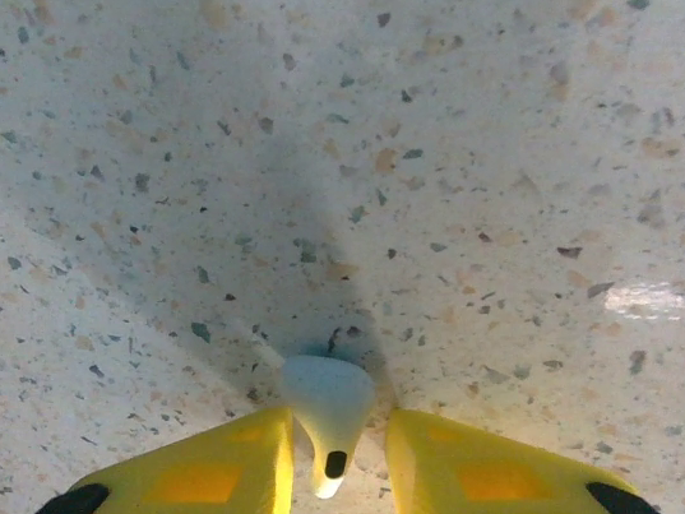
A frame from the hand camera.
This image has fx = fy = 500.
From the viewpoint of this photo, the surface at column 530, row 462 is 0.07 metres away.
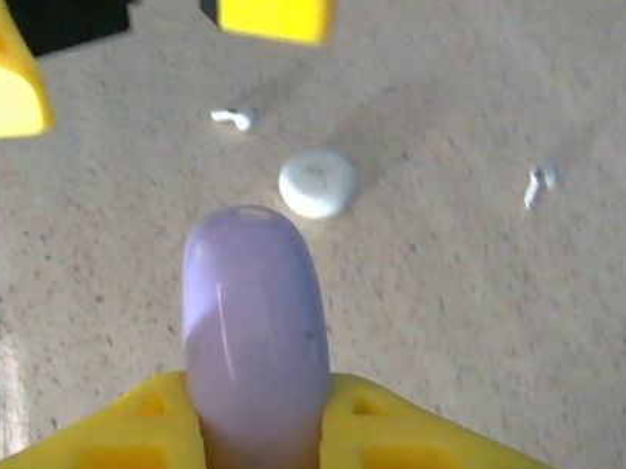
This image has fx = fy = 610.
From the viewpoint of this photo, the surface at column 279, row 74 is 0.46 metres away.
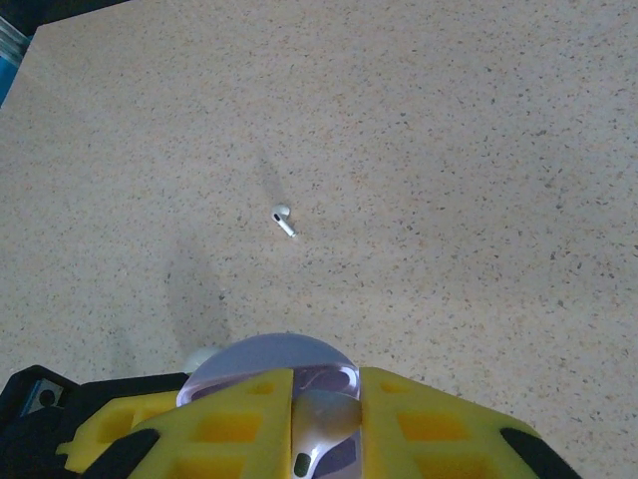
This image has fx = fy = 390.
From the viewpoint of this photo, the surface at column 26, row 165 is 0.51 metres away.
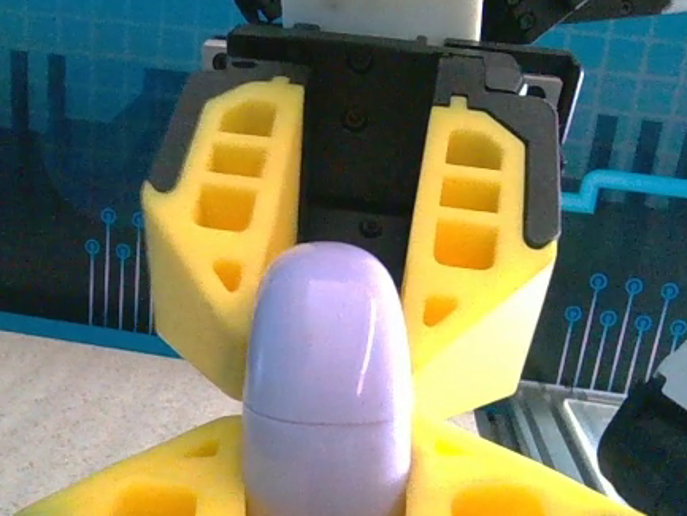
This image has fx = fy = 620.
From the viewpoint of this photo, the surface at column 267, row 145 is 0.12 metres away.
